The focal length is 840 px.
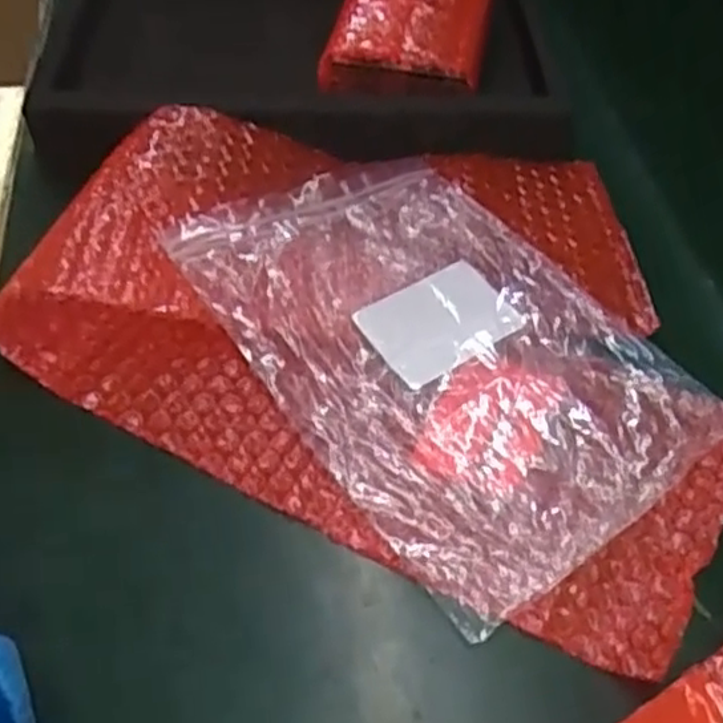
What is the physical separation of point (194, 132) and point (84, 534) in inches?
8.58

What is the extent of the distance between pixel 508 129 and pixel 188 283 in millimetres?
210

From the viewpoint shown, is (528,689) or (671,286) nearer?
(528,689)

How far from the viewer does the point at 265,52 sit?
72.3cm

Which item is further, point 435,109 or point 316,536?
point 435,109

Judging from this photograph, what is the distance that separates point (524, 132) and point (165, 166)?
201mm

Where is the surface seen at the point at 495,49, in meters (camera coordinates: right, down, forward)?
(0.084, -0.196, 0.527)

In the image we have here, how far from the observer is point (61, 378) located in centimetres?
38.7

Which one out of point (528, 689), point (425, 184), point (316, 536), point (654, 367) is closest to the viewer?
point (528, 689)

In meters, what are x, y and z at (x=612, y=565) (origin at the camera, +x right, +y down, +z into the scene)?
(0.097, 0.079, 0.316)

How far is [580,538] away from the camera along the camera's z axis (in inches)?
12.58

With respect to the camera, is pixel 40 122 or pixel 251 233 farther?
pixel 40 122

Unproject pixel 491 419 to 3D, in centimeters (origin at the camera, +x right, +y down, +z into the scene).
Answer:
(5.6, 2.5, 36.0)

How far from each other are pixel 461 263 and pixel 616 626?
197 mm

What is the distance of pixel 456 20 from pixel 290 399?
284 millimetres

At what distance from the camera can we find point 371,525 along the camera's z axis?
1.093 feet

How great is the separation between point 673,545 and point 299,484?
0.498ft

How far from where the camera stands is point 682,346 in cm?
41.0

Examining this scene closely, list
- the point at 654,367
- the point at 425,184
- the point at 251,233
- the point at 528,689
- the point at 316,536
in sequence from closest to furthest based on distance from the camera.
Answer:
the point at 528,689 → the point at 316,536 → the point at 654,367 → the point at 251,233 → the point at 425,184

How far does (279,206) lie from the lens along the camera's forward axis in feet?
1.437

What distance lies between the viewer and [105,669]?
30.8 centimetres

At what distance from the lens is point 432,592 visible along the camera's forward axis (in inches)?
12.36

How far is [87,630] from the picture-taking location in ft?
1.043
